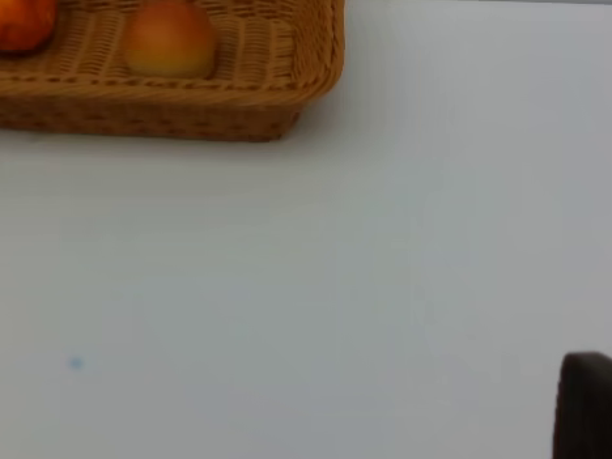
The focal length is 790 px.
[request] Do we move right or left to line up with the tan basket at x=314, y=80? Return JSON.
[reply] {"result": "right"}
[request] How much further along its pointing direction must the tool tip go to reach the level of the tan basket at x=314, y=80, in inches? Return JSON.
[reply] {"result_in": 15.0}
